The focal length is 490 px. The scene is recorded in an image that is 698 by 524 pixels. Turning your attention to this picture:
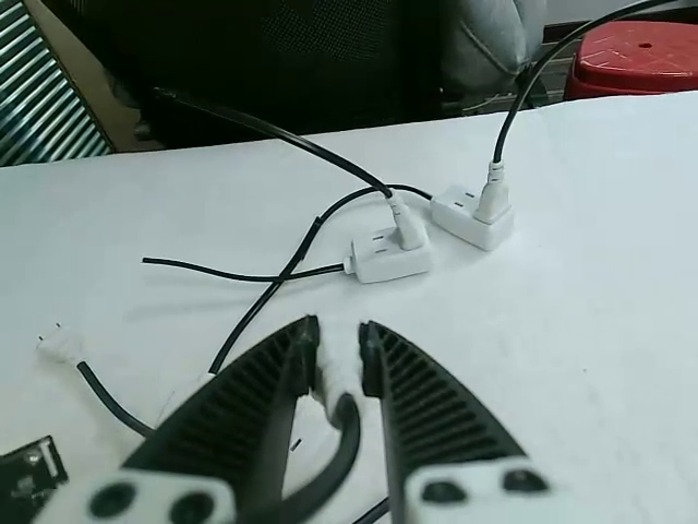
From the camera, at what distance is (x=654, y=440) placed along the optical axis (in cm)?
22.6

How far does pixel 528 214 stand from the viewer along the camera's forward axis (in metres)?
0.34

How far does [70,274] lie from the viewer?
1.257 feet

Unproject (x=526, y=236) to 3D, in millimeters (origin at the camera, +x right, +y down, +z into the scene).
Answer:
(121, -12, 325)

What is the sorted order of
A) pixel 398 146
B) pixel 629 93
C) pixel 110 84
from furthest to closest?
pixel 629 93 > pixel 110 84 > pixel 398 146

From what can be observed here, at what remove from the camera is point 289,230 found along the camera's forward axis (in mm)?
371

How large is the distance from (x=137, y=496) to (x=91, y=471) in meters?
0.23

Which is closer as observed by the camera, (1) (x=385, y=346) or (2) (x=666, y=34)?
(1) (x=385, y=346)

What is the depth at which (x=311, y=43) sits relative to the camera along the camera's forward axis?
549mm

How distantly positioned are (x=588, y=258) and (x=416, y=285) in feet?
0.35

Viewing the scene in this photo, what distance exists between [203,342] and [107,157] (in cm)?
28.1

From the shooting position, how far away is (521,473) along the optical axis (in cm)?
7.8

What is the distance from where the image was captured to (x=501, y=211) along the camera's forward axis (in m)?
0.31

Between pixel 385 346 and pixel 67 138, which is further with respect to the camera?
pixel 67 138

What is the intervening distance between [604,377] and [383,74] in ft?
1.49

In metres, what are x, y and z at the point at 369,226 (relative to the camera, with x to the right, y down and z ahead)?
(0.020, -0.020, 0.360)

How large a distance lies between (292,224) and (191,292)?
89 millimetres

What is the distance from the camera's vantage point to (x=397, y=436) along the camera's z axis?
92 millimetres

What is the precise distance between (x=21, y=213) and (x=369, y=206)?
1.071 feet

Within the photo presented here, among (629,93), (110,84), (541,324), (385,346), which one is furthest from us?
(629,93)

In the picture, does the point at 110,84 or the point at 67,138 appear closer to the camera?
the point at 110,84

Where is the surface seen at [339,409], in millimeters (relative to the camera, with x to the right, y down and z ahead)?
(-1, 35, 112)

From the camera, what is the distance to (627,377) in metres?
0.25
